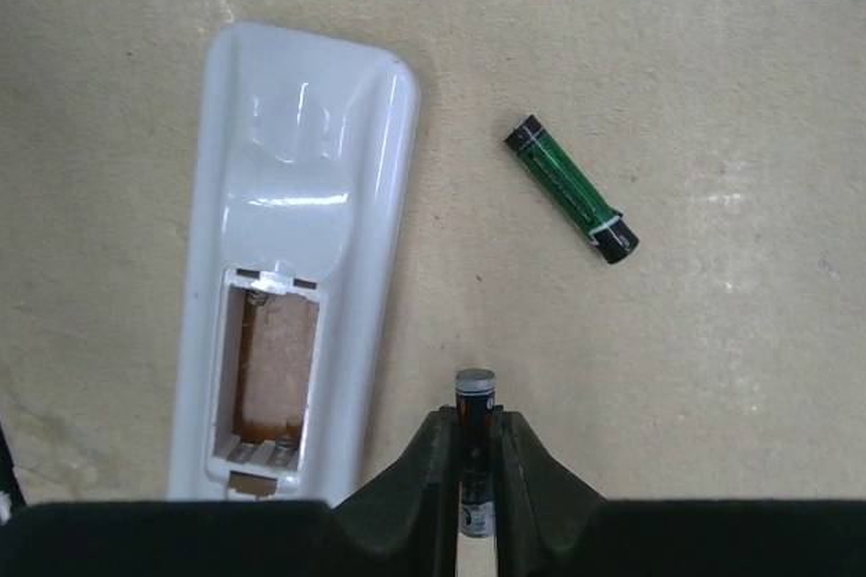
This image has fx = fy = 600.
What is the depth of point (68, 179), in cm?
15.5
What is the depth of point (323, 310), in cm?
14.3
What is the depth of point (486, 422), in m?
0.126
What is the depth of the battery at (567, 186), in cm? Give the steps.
Actual size ~ 4.2 cm
Opposite edges: (516, 127), (627, 254)
Size in the image = sqrt((627 - 516)**2 + (254 - 127)**2) = 169 px
Distance = focal length * actual size / size in the image = 600 * 4.2 / 169 = 14.9 cm
